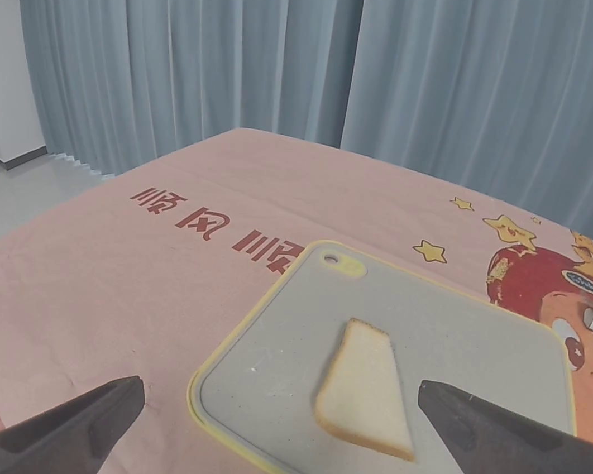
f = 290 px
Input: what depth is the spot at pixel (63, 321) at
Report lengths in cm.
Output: Close to 17.9 centimetres.
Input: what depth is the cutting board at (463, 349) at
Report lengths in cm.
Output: Close to 19.4 centimetres.
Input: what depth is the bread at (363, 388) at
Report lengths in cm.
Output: Close to 15.9 centimetres.
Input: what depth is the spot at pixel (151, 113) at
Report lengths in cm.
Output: Close to 138.1 centimetres.
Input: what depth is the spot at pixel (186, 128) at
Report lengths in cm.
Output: Close to 135.0 centimetres.
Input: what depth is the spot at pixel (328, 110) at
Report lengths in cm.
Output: Close to 95.8 centimetres.
